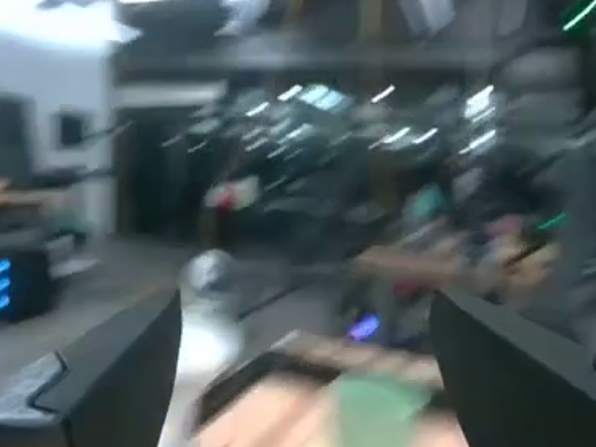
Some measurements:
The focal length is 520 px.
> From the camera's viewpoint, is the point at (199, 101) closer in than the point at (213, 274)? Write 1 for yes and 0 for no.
0
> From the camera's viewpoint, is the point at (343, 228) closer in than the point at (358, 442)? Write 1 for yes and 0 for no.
0
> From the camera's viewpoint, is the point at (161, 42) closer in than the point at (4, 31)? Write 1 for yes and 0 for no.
0
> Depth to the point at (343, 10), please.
4.4 metres.
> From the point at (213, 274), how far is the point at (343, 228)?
1.4 metres.
